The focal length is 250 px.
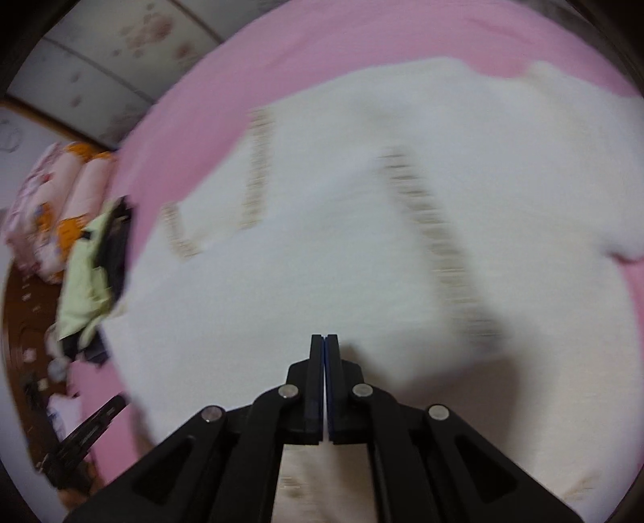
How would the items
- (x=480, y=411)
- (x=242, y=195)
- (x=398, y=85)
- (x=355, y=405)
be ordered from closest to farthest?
1. (x=355, y=405)
2. (x=480, y=411)
3. (x=398, y=85)
4. (x=242, y=195)

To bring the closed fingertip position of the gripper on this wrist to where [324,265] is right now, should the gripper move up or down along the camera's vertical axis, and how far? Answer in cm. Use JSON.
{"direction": "up", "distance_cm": 4.4}

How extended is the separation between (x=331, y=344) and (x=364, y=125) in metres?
0.168

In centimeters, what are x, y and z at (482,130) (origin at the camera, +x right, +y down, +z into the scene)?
(11.3, -10.4, 12.5)

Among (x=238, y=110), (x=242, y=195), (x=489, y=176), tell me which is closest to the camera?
(x=489, y=176)

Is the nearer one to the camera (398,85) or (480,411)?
(480,411)

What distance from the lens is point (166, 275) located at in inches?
9.71

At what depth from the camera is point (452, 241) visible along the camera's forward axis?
0.128 meters

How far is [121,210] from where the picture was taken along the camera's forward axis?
37.4 cm

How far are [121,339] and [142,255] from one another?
13.9 centimetres

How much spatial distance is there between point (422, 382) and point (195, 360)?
190 mm

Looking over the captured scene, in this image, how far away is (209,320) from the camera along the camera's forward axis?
0.647 ft

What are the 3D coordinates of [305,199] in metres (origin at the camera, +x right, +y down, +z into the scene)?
(-0.014, -0.059, 0.183)

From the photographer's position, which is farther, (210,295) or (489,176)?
(210,295)

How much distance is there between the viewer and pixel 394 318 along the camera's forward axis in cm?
13.4

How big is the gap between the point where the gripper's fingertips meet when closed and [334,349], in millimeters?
25

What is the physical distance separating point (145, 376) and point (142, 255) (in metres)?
0.177

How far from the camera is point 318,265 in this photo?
6.47 inches

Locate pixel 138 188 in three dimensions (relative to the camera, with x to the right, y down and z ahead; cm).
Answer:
(-45.1, -21.6, 44.9)

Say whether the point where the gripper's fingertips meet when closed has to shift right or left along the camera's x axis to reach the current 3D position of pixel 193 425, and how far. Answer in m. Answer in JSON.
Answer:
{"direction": "left", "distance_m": 0.040}

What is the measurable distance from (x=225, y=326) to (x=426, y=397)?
15.6 centimetres

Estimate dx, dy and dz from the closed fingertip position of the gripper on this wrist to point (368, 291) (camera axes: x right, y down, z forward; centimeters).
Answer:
(2.6, -2.8, 1.6)

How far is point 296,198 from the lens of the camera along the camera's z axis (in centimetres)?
18.7

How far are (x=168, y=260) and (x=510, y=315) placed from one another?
32.3 cm

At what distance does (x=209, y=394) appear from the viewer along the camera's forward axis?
0.181 m

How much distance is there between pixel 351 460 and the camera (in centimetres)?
12.1

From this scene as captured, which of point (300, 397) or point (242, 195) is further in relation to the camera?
point (242, 195)
